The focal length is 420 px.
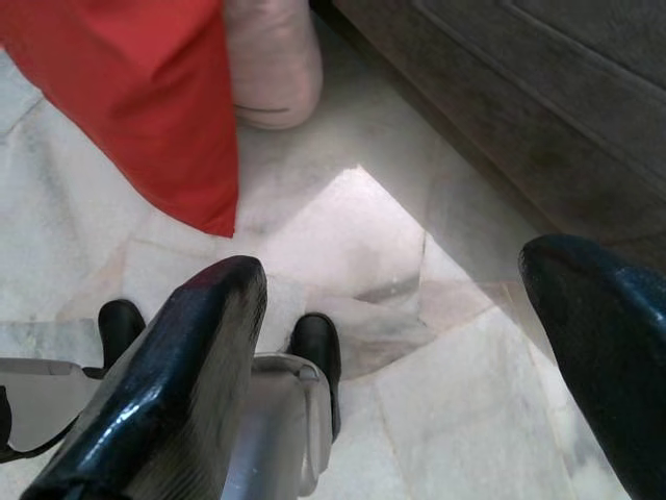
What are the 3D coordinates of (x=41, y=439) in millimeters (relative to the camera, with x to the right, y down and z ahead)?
(-281, 180, 396)

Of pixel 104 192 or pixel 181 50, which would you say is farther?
pixel 104 192

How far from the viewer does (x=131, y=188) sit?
2.160ft

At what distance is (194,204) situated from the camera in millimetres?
551

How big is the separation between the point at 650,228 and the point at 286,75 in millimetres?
350

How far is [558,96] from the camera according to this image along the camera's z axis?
0.253 m

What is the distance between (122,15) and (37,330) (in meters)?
0.600

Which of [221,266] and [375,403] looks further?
[375,403]

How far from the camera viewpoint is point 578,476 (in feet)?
2.031

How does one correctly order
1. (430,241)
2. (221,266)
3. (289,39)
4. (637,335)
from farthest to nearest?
(430,241) → (289,39) → (221,266) → (637,335)

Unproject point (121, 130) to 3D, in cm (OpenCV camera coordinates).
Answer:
(-19.4, -11.0, 37.6)

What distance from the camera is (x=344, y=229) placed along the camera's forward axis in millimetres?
641

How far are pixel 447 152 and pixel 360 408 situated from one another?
415 mm

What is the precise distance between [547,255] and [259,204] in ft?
1.928

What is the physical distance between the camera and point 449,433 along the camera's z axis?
0.628 m

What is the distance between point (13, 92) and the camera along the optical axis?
0.679 metres

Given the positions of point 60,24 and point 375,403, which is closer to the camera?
point 60,24

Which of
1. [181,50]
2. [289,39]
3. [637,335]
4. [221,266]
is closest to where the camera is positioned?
[637,335]

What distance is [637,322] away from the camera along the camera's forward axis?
0.063 meters

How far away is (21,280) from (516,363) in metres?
0.798

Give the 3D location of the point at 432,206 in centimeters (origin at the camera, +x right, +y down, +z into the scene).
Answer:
(15.1, -6.7, 63.4)

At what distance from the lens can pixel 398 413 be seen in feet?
2.075

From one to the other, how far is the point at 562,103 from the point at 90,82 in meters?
0.358
